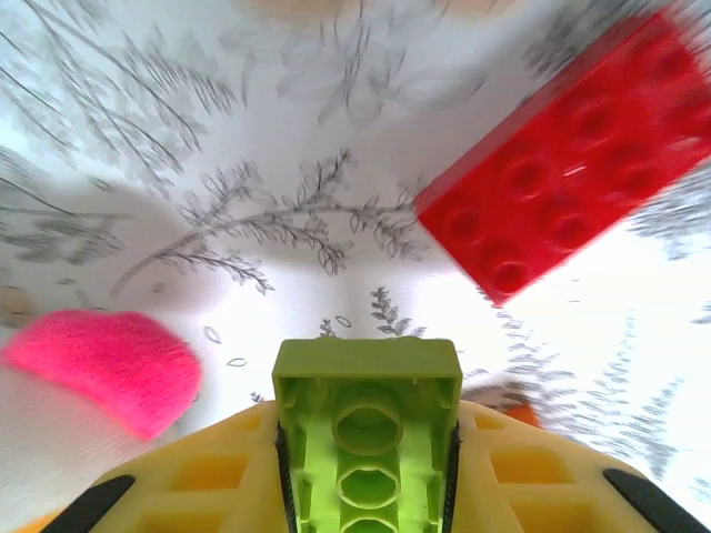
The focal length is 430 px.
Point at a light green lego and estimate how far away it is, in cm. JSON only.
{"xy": [367, 411], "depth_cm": 7.6}
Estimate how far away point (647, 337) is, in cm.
12.7
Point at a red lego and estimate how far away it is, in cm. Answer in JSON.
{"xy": [578, 178], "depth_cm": 9.3}
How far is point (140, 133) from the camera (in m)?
0.12
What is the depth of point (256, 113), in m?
0.11
